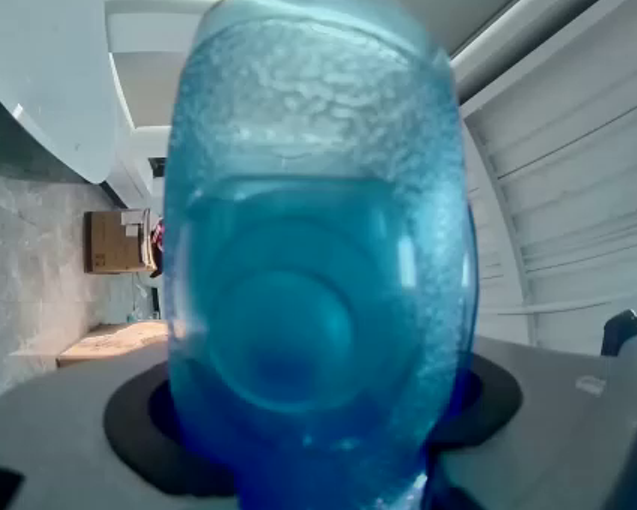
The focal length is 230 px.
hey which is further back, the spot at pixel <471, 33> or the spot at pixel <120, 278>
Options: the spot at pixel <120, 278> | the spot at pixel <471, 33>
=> the spot at pixel <120, 278>
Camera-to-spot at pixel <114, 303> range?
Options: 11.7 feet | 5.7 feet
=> 5.7 feet
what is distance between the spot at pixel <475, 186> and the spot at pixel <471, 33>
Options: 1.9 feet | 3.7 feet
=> 3.7 feet
